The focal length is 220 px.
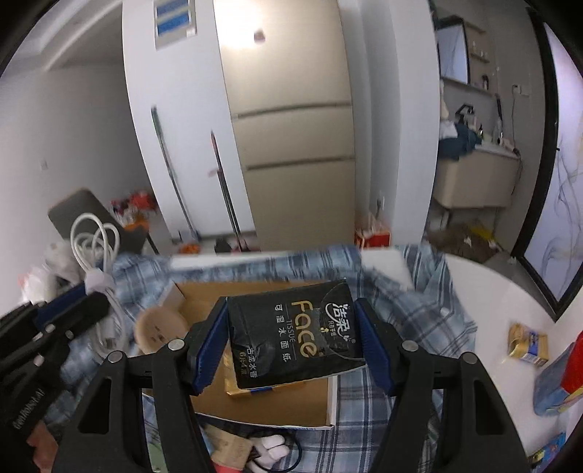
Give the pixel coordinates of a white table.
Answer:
(503, 313)

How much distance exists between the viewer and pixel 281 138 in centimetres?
88.6

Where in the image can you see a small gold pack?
(528,344)

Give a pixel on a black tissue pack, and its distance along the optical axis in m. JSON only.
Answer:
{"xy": [295, 338], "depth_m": 0.097}

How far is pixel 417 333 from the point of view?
0.202m

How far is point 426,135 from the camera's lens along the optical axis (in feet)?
2.907

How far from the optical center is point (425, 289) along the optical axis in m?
0.283

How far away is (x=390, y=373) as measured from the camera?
0.060m

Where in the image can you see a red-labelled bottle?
[568, 371]

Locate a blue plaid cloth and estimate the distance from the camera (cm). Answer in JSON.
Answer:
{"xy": [430, 309], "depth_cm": 23.0}

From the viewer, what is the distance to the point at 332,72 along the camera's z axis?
2.299 feet

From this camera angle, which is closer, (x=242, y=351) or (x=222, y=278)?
(x=242, y=351)

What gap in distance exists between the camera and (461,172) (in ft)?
3.097

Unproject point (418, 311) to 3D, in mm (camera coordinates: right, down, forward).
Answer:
(151, 81, 226)

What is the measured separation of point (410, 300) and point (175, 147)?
5.498 ft

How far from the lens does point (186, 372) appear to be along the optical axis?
0.063 m

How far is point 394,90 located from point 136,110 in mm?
1716

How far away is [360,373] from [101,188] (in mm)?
3259

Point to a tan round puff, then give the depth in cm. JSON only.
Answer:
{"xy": [160, 328], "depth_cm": 24.2}

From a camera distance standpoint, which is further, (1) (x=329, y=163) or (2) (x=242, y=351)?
(1) (x=329, y=163)

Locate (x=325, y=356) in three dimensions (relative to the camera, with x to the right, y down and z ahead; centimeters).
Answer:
(1.6, 5.2, 9.3)

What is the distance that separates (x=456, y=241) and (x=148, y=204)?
336.4cm

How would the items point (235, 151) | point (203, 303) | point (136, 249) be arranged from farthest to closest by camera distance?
point (235, 151), point (136, 249), point (203, 303)
